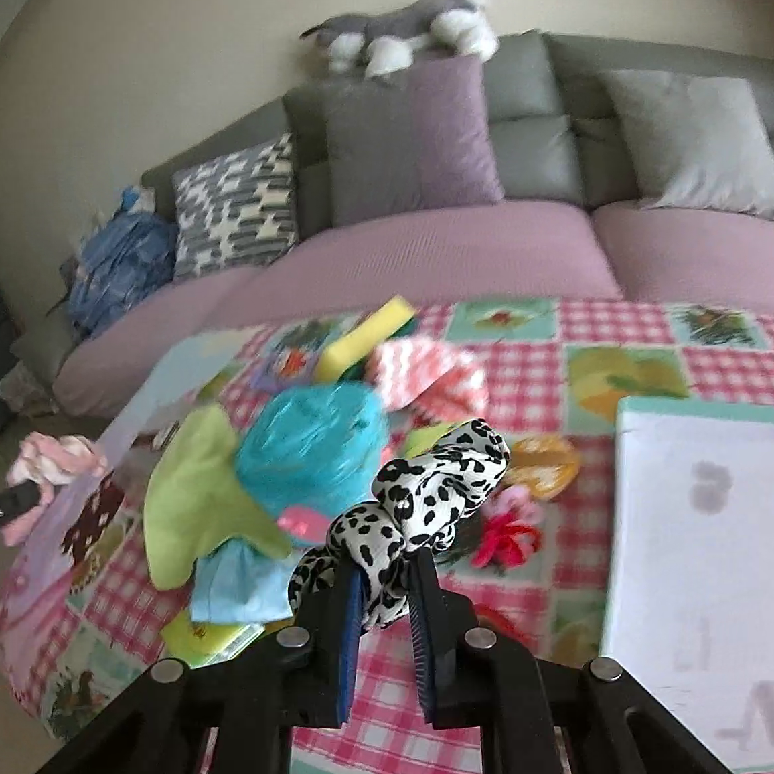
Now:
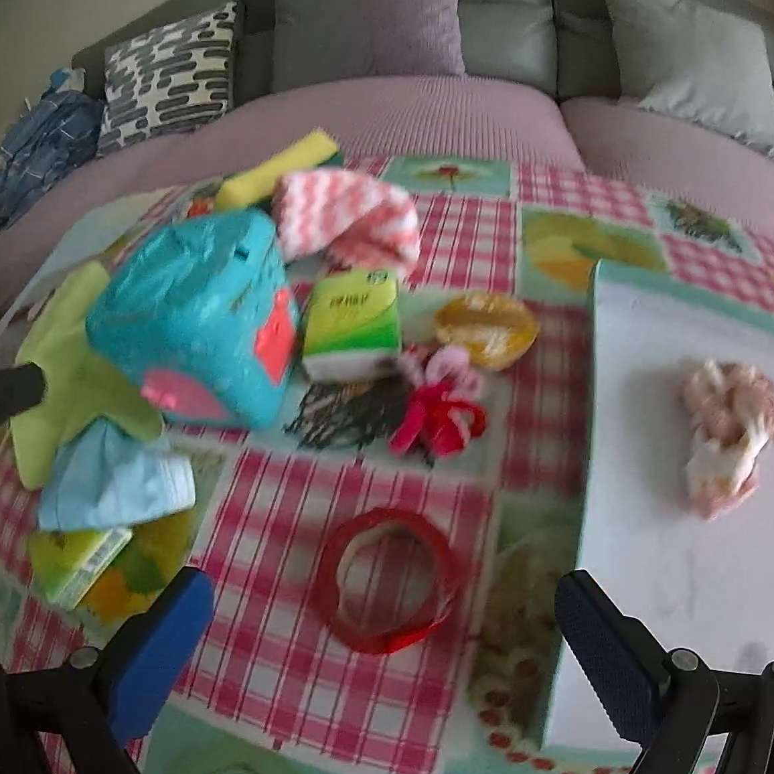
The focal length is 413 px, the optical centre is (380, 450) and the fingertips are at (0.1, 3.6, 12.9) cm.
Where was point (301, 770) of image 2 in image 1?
out of view
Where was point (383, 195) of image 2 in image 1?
[455, 359]
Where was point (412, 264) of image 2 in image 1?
[480, 414]
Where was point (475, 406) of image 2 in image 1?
[533, 529]
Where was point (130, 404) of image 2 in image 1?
[263, 529]
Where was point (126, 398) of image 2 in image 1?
[258, 524]
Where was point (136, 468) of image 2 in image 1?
[275, 578]
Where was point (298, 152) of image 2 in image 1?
[381, 319]
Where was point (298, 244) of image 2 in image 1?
[390, 403]
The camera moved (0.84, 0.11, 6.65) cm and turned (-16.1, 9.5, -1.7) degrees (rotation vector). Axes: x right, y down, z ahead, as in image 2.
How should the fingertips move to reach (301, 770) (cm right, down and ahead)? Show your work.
Match in image 1: out of view, so can't triangulate
Estimated depth ~ 12.5 cm
Right of the camera ~ -3.1 cm
Down from the camera ~ 12.7 cm
Offset = (right, down, depth) - fingertips = (-3.1, 12.7, 12.5) - (0.1, 3.6, 12.9) = (-3.2, 9.1, -0.4) cm
Between the fingers? no
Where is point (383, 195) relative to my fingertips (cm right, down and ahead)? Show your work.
Match in image 1: (455, 359)
Lens distortion: too large to triangulate
Estimated depth ~ 20.8 cm
Right of the camera ~ 0.2 cm
Down from the camera ~ -14.9 cm
Offset = (right, down, depth) - fingertips = (0.2, -14.9, 20.8) - (0.1, 3.6, 12.9) = (0.1, -18.5, 7.9) cm
Between the fingers? no
